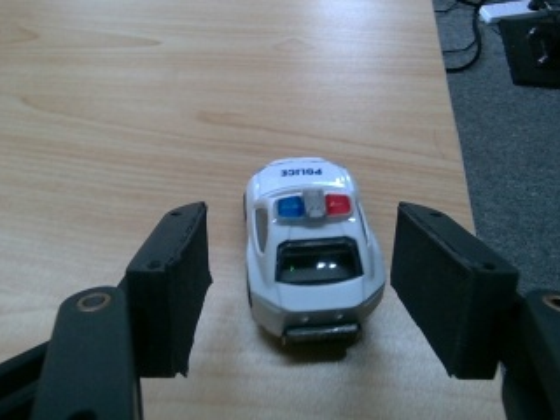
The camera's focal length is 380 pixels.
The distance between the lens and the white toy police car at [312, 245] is 106 millimetres.
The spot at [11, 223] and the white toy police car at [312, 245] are 123 millimetres apart.
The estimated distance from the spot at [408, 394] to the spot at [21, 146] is 185 millimetres.
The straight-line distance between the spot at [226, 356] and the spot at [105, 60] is 168 millimetres.
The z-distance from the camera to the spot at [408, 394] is 116 millimetres.
